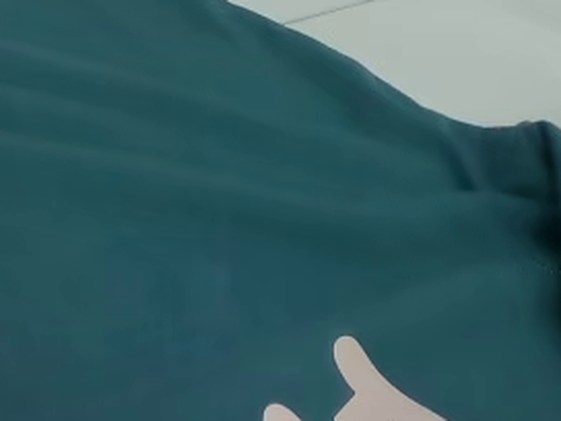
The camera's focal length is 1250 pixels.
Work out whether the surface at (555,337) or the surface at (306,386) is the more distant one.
surface at (555,337)
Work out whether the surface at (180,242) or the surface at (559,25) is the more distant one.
surface at (559,25)
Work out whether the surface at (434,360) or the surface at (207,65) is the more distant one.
surface at (207,65)
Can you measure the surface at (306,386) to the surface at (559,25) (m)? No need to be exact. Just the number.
0.39
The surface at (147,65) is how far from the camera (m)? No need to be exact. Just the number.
0.51
